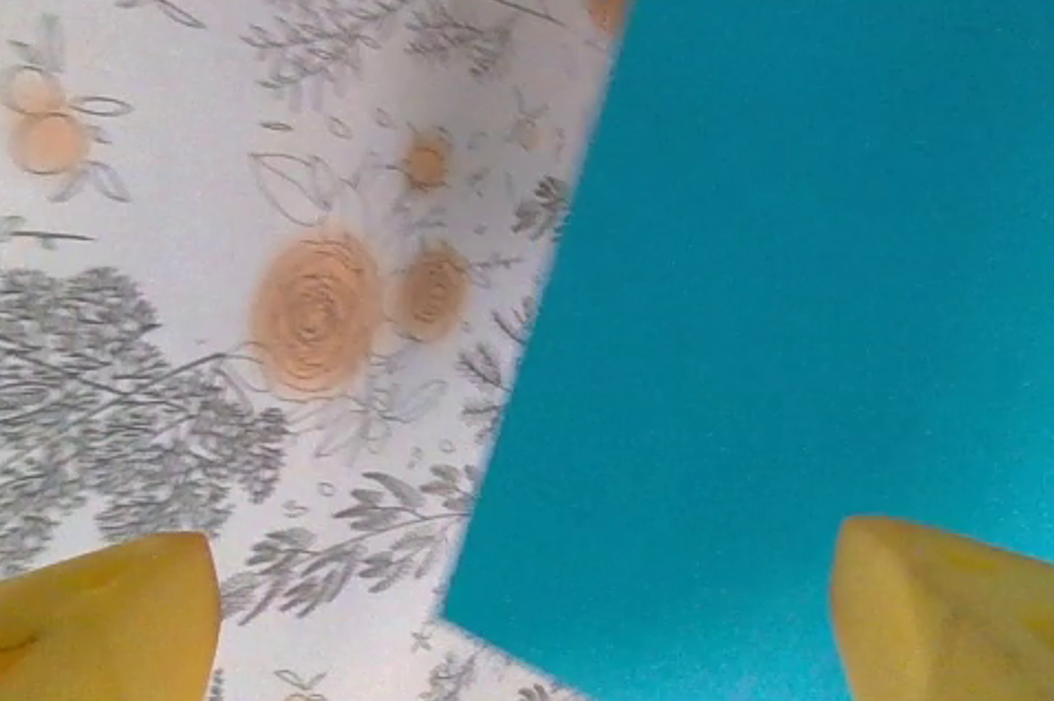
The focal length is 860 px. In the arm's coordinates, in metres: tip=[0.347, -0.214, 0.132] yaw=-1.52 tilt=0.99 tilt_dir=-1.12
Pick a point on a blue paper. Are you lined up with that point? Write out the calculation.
Blue paper: pixel (880, 267)
Spot straight below the gripper: (25, 399)
Offset right in the image ≈ 0.103 m
Offset up in the image ≈ 0.022 m
Image right, in the arm's axes = (cos(yaw), sin(yaw)) = (cos(-1.52), sin(-1.52)) = (0.051, -0.999)
Image up, in the arm's axes = (-sin(yaw), cos(yaw)) = (0.999, 0.051)
Move = offset right × image right + offset up × image up = 0.103 × (0.051, -0.999) + 0.022 × (0.999, 0.051) = (0.027, -0.102) m
New position = tip + move = (0.347, -0.214) + (0.027, -0.102) = (0.374, -0.316) m
Length of the move = √(0.027² + (-0.102)²) = 0.106 m
Lined up (within 0.02 m)? 0.106 ≥ 0.02, so no
